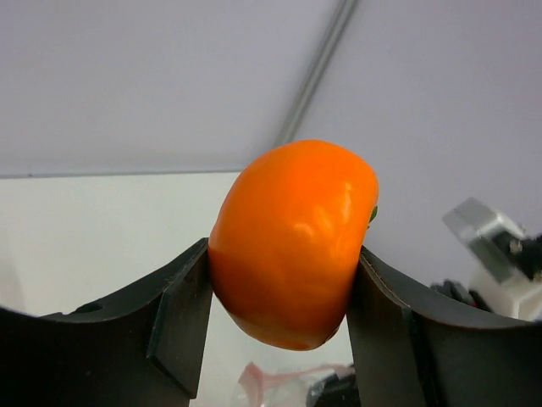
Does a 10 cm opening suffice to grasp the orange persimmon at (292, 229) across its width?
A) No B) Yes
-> B) Yes
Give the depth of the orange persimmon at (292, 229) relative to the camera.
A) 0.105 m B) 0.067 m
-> A) 0.105 m
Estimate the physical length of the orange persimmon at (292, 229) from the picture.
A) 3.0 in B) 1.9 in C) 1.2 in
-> A) 3.0 in
